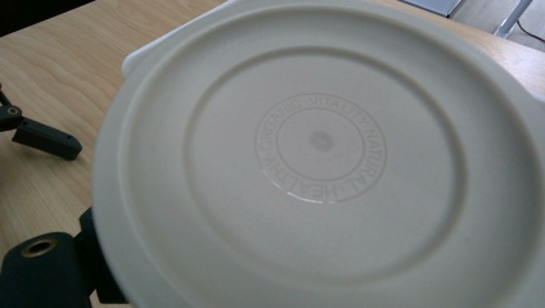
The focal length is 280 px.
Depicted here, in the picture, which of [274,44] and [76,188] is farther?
[76,188]

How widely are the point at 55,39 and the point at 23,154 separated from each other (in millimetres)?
175

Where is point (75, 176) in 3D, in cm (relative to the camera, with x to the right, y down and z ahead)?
(-15.7, 1.8, 22.1)

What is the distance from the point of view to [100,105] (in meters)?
0.266

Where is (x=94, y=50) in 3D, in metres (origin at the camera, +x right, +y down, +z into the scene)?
(-0.203, -0.118, 0.317)

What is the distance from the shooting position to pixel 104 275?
0.204ft

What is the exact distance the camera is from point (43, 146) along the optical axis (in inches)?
8.33

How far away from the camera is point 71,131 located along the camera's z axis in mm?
247

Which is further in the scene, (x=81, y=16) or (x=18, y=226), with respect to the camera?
(x=81, y=16)

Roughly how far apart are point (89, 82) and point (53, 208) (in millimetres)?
142

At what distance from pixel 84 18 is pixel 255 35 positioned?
0.360 metres

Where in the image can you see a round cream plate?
(321, 159)

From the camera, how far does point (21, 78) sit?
0.287 meters

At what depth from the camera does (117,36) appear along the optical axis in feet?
1.093

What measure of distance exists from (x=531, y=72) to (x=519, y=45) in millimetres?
55

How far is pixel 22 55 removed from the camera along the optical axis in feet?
1.013

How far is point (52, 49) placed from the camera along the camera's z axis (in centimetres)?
31.7
